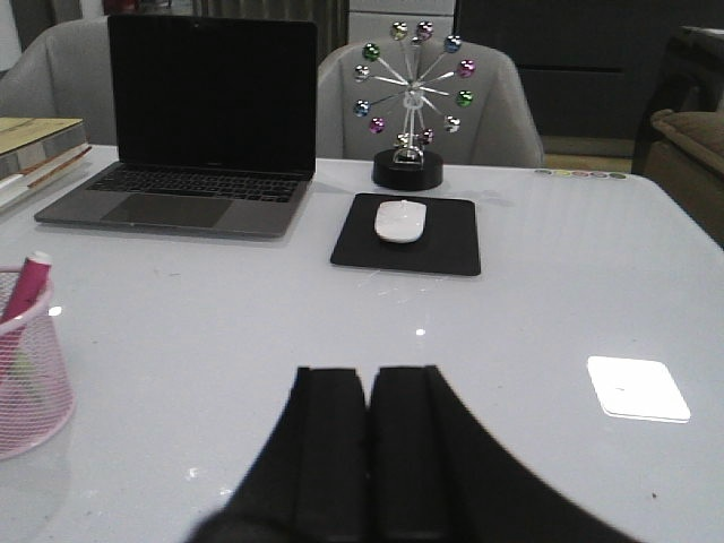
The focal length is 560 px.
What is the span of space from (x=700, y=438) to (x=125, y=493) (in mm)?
384

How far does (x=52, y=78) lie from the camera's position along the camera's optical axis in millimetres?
1140

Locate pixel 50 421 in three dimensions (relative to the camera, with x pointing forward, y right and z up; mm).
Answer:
(377, -207, -109)

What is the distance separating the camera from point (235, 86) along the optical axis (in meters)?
0.784

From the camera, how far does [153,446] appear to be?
0.376 m

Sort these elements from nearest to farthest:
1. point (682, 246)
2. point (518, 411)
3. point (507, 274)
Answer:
point (518, 411) → point (507, 274) → point (682, 246)

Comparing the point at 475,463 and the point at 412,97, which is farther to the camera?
the point at 412,97

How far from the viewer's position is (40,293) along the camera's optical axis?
1.199 ft

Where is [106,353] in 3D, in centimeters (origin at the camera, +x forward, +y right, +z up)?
(46.1, -20.7, -7.8)

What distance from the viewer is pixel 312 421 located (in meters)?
0.099

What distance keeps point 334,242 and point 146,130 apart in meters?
0.372

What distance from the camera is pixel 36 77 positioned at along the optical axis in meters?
1.120

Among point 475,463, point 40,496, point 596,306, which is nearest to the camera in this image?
point 475,463

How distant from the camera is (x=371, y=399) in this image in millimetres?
109

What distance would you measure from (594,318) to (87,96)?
1.090 metres

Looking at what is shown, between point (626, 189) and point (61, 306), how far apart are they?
72.9cm

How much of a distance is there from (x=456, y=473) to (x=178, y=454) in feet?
1.088

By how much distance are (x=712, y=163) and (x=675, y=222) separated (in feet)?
2.359

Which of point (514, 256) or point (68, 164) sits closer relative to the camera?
point (514, 256)

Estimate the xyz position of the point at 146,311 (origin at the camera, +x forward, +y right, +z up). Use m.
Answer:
(0.514, -0.195, -0.049)

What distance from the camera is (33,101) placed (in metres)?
1.120

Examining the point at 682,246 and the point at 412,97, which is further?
the point at 412,97

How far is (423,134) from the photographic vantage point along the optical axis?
31.37 inches
